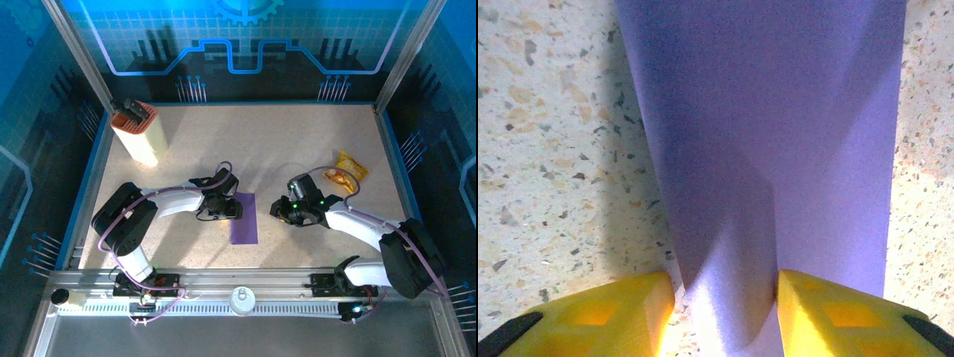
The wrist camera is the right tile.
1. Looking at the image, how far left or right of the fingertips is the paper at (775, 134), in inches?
Right by 0.6 inches.
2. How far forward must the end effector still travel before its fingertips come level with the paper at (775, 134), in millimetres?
14 millimetres.
